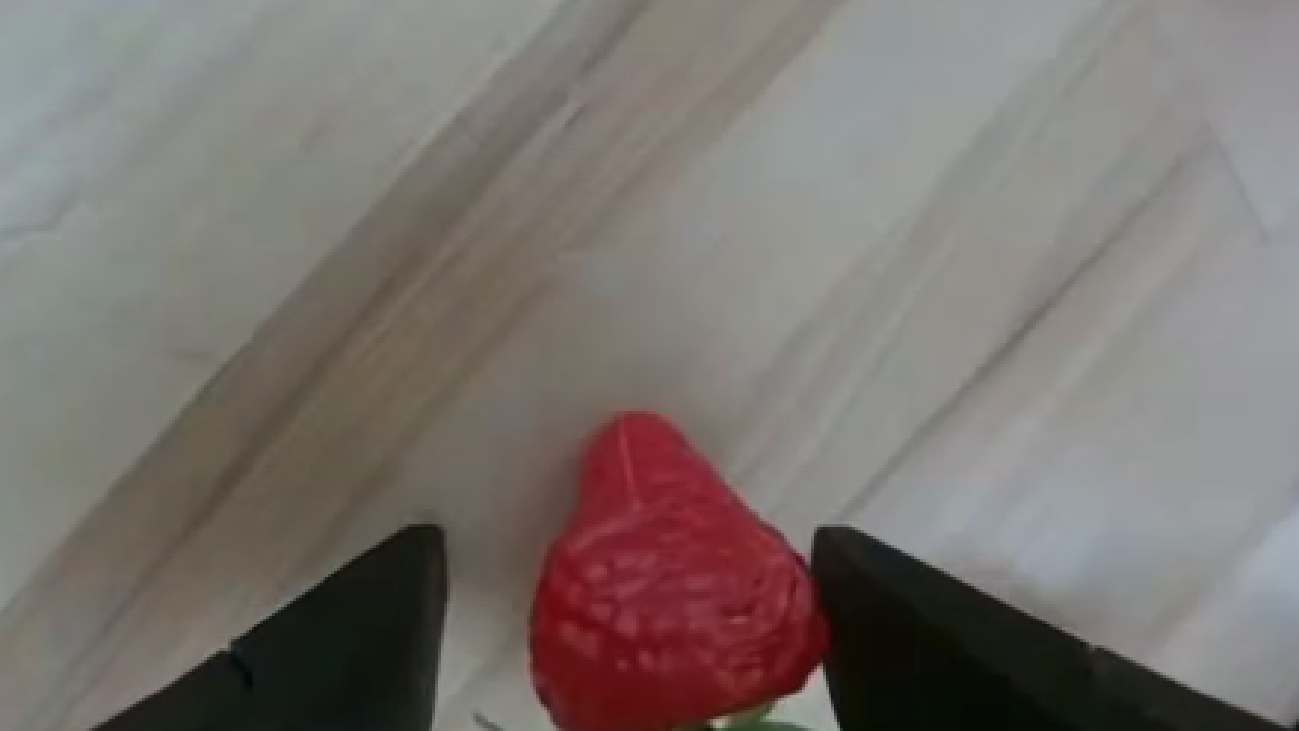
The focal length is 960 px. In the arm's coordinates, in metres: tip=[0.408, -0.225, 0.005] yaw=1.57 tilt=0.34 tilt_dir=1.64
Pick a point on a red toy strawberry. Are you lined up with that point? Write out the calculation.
Red toy strawberry: pixel (670, 620)
Where the gripper would land: (631, 577)
Gap right in the picture ≈ -0.004 m
Gap up in the picture ≈ 0.006 m (measured in the arm's xy plane; from this camera angle, the point appears below the landing spot)
Picture right, in the arm's axes = (cos(yaw), sin(yaw)) = (cos(1.57), sin(1.57)) = (0.001, 1.000)
Picture up, in the arm's axes = (-sin(yaw), cos(yaw)) = (-1.000, 0.001)
Move = gap right · picture right + gap up · picture up = -0.004 · (0.001, 1.000) + 0.006 · (-1.000, 0.001) = (-0.006, -0.004) m
Goal = tip + move = (0.408, -0.225) + (-0.006, -0.004) = (0.402, -0.229) m
Distance to move = √((-0.006)² + (-0.004)²) = 0.007 m
Lined up (within 0.02 m)? 0.007 < 0.02, so yes
